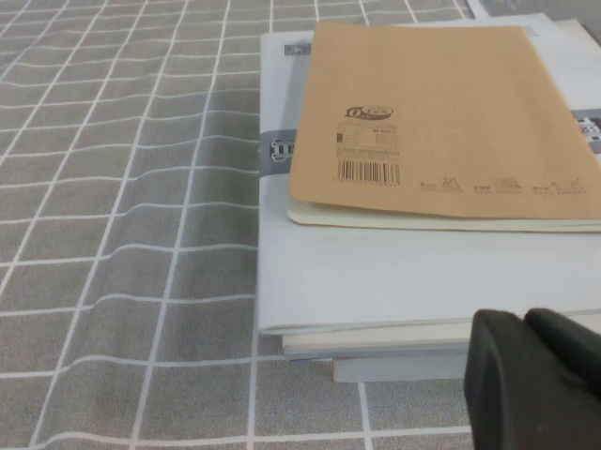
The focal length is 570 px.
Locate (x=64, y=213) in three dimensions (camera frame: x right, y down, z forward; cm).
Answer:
(-14.5, -1.2, 36.2)

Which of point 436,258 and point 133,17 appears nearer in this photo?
point 436,258

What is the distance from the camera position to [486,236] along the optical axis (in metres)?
0.242

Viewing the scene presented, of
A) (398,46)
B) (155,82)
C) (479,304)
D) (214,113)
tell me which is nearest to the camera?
(479,304)

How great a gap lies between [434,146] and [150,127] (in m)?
0.239

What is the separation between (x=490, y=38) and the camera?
1.240 feet

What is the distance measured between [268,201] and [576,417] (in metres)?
0.203

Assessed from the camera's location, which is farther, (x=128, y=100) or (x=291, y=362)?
(x=128, y=100)

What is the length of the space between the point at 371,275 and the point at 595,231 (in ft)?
0.316

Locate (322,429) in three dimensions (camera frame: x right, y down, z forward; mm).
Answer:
(12, 81, 235)

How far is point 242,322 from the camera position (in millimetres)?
281

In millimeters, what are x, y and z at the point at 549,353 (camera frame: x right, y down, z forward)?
(42, 20, 94)

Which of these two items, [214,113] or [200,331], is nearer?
[200,331]

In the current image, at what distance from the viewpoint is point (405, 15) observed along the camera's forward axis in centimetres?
58.0

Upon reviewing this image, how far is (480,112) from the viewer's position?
1.001 feet

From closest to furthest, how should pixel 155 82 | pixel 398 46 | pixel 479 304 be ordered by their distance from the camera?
pixel 479 304 → pixel 398 46 → pixel 155 82

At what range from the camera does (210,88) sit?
18.94 inches

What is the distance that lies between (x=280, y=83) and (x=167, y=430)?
0.219 meters

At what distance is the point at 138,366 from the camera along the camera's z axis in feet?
0.873

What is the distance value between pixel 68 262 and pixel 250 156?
139mm

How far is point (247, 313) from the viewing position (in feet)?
0.935

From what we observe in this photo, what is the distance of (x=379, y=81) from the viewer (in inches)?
13.18

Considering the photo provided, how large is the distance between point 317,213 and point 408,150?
62mm
